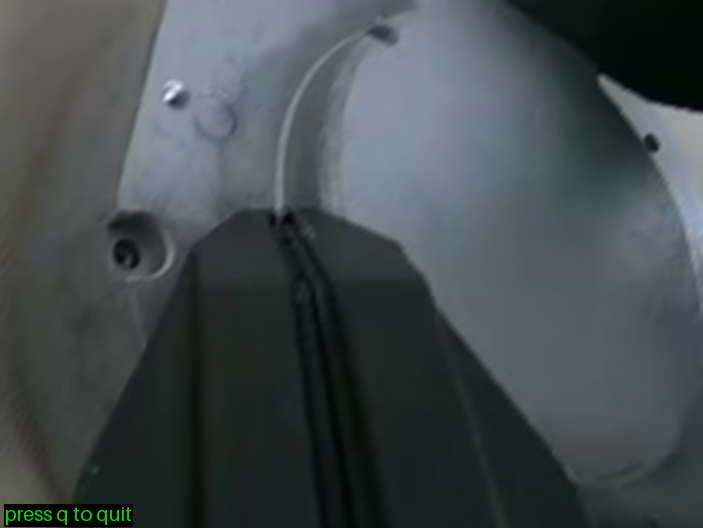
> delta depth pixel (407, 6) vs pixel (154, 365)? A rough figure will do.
2 inches.
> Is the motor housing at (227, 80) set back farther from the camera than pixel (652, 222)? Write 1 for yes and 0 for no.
0
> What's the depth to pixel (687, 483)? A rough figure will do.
5 inches.
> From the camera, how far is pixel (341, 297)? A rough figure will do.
3 inches.
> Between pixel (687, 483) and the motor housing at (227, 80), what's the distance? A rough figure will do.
3 inches.
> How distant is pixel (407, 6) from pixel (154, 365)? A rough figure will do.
3 inches.
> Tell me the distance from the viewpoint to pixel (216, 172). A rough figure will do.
4 inches.
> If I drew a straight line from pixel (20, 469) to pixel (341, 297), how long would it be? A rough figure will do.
2 inches.
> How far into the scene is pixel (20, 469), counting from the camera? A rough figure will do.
5 inches.
